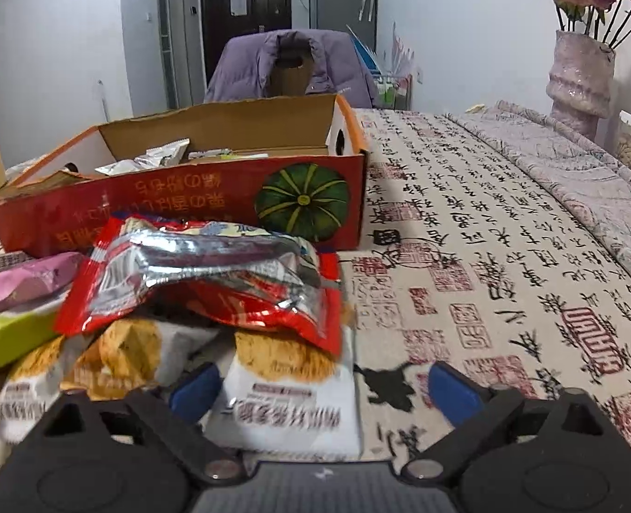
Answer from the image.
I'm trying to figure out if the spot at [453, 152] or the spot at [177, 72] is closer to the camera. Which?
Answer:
The spot at [453, 152] is nearer the lens.
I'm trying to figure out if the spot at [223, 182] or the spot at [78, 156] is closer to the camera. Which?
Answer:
The spot at [223, 182] is nearer the lens.
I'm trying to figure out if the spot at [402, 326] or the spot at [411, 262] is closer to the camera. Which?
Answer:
The spot at [402, 326] is nearer the lens.
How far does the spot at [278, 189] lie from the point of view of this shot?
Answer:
The depth is 0.206 m.
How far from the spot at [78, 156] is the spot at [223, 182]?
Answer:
About 0.281 m, straight-line.
